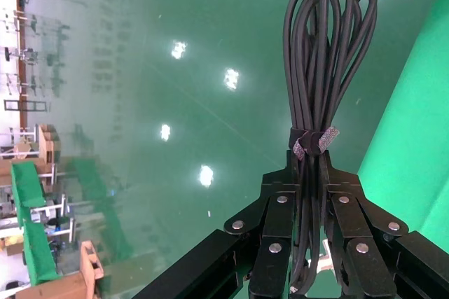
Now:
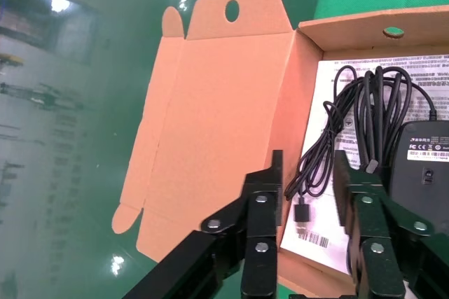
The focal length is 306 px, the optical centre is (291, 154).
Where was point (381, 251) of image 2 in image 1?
on the gripper
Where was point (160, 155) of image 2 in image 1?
out of view
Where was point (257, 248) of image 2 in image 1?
on the gripper
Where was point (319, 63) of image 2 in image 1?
out of view
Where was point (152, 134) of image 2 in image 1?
out of view
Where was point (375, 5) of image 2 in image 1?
out of view
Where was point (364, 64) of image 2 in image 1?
out of view
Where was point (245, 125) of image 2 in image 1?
out of view
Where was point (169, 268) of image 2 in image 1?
on the gripper
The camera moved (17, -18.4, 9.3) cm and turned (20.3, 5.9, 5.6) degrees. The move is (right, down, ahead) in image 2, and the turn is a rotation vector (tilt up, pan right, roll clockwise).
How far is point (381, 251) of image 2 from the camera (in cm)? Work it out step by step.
In image 1: it moves with the camera, so can't triangulate
Depth by eye ~ 9.3 cm
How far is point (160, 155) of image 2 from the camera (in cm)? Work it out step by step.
In image 1: out of view, so can't triangulate
Depth by eye ~ 39.3 cm
